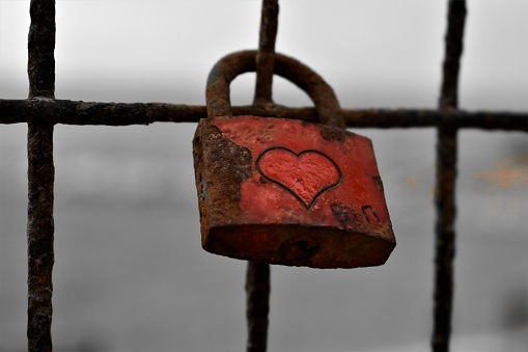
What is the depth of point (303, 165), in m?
0.309
